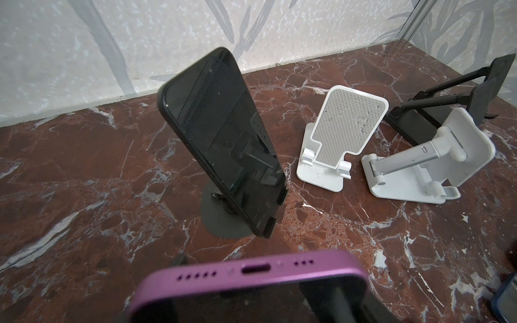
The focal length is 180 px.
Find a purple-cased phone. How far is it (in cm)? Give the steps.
Position in the image: (184, 280)
Edges: (135, 293), (358, 262)
Size in the image = √((358 − 135)² + (293 − 262)²) = 225 px
True size ≈ 6.5 cm
Depth = focal length × true size ÷ size in the image = 180 × 6.5 ÷ 225 = 5.2 cm
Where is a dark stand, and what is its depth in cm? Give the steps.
Position in the image: (225, 224)
Edges: (201, 195), (236, 238)
Size in the image = √((236 − 201)² + (238 − 195)²) = 55 px
True size ≈ 6.6 cm
Depth = focal length × true size ÷ size in the image = 180 × 6.6 ÷ 55 = 21.6 cm
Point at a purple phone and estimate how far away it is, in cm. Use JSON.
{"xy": [175, 296], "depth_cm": 4.7}
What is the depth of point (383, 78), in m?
0.43
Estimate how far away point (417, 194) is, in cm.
25.6
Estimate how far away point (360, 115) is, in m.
0.20
